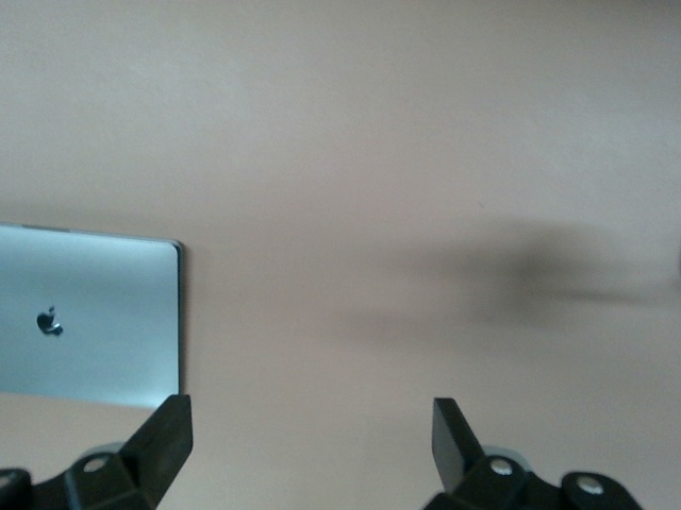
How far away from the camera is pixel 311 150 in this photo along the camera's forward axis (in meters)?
0.45

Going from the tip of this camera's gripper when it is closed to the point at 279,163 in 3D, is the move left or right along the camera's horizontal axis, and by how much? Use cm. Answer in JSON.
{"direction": "left", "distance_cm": 5.9}

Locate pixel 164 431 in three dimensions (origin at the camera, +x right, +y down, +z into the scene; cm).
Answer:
(-5.5, 5.4, 12.6)

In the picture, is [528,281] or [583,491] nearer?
[583,491]

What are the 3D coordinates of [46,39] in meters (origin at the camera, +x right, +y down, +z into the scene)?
(-0.308, -0.225, 0.423)

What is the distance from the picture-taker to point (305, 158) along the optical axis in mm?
447

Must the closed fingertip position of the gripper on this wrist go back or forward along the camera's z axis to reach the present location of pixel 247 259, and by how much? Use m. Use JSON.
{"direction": "forward", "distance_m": 0.307}

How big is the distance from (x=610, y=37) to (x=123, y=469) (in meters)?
0.54

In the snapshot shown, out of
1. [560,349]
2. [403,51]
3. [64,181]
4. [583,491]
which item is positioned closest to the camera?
[583,491]

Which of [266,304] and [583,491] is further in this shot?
[266,304]

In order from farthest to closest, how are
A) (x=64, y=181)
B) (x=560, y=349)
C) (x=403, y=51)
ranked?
(x=560, y=349) → (x=64, y=181) → (x=403, y=51)

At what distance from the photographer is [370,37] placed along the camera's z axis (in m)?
0.42

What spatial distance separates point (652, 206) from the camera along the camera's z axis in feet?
1.50

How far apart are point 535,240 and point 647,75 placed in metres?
0.20

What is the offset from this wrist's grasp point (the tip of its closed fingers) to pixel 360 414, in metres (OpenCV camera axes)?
(0.032, 0.138, 0.348)

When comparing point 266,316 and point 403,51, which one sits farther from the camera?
point 266,316

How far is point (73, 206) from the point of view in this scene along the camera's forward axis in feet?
1.51

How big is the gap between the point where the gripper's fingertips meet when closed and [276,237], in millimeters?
319

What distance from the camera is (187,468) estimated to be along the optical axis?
1.738 ft

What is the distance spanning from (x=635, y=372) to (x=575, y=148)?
28.6 centimetres

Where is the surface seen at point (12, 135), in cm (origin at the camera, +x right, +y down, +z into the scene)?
(-35.9, -13.2, 44.3)

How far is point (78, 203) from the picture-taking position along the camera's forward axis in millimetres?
458

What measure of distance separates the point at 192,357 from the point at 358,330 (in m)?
0.20

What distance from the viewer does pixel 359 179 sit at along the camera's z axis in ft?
1.48

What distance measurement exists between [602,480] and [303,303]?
401mm

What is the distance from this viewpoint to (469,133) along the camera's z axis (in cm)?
44.0

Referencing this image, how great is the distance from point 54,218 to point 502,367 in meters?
0.55
